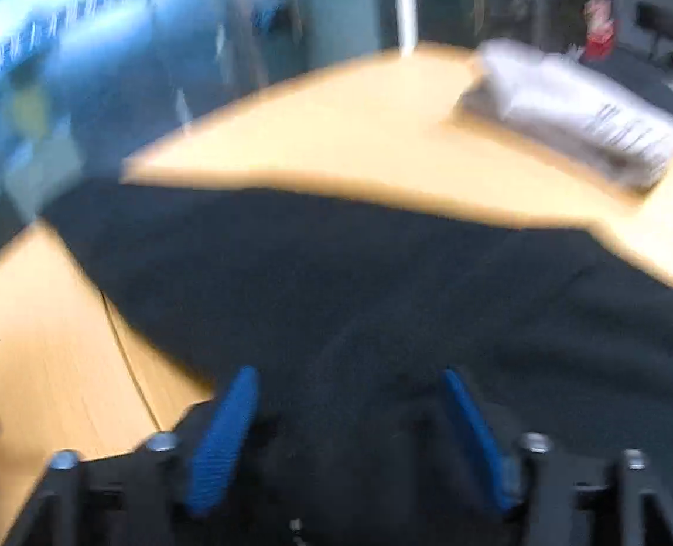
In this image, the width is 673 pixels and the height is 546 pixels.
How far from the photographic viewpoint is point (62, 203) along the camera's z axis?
1.246 ft

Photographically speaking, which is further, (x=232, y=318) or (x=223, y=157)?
(x=223, y=157)

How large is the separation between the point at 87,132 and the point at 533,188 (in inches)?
65.14

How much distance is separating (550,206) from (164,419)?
335 mm

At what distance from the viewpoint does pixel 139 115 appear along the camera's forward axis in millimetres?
1333

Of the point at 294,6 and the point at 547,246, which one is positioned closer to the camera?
the point at 547,246

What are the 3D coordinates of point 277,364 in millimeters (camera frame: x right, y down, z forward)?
(-31, 48, 184)

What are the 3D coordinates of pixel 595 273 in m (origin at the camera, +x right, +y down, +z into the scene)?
(0.169, 0.000, 0.192)

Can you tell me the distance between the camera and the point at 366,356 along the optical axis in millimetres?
182

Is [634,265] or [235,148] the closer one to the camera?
[634,265]

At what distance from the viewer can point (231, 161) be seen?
39.7 cm

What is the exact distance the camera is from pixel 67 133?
1151 mm

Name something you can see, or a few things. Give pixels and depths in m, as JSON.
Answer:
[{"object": "chest", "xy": [420, 322], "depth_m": 0.193}]

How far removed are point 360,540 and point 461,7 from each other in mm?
3059

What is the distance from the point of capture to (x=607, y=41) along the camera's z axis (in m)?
2.744

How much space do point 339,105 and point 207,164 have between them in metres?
0.211

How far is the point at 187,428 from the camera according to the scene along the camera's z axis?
77 mm

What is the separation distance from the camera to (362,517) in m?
0.123
